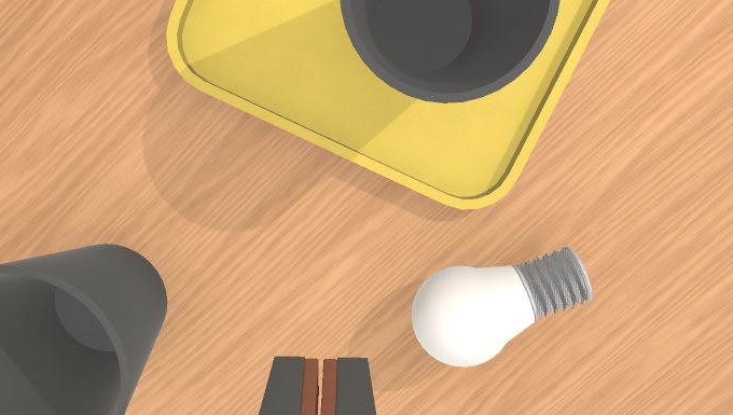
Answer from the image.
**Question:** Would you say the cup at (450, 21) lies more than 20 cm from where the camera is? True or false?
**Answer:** True.

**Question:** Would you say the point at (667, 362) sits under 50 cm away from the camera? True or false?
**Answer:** True.

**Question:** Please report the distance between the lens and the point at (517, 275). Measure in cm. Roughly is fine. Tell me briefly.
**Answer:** I'd say 26 cm.

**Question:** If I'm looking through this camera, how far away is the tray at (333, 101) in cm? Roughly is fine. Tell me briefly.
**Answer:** 28 cm from the camera.

